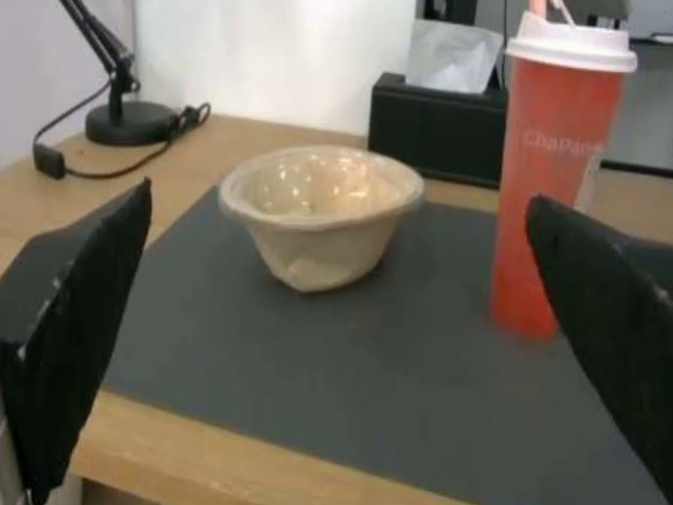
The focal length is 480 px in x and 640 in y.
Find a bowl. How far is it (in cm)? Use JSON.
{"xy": [342, 233], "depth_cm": 39.9}
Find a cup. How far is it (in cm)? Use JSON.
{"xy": [569, 68], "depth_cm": 33.4}
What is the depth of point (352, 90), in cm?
87.3
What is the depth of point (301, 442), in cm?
29.9
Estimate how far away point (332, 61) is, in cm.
86.9
